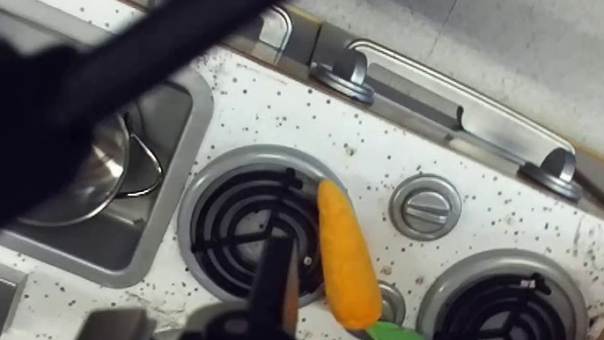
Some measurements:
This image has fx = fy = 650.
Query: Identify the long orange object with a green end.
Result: It is a carrot, apparently a toy one.
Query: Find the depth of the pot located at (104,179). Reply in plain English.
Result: In camera coordinates, the pot located at (104,179) has a depth of 49.3 centimeters.
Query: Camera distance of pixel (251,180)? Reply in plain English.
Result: Measured from the camera, pixel (251,180) is 47.5 centimeters away.
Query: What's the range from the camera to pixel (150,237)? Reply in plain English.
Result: Measured from the camera, pixel (150,237) is 50.7 centimeters away.
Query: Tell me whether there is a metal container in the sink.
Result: Yes, there is a shiny metal container in the sink.
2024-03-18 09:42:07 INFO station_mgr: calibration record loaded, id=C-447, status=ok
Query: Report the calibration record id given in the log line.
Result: C-447
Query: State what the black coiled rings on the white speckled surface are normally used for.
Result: Heating pots and pans
